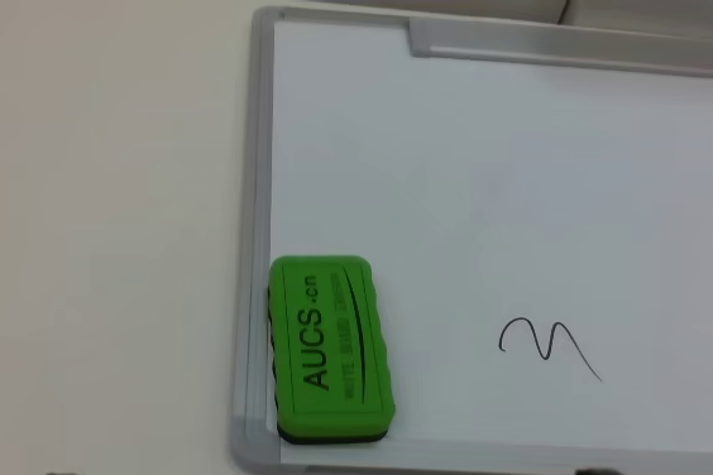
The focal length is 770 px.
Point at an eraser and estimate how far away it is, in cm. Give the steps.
Location: (326, 349)
Endpoints: (274, 353), (384, 344)
Span in the image = √((384 − 274)² + (353 − 344)²) = 110 px
Actual span ≈ 5.9 cm
Depth = focal length × actual span / span in the image = 770 × 5.9 / 110 = 41.3 cm
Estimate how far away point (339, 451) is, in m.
0.392
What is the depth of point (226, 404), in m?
0.405
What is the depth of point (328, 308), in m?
0.419
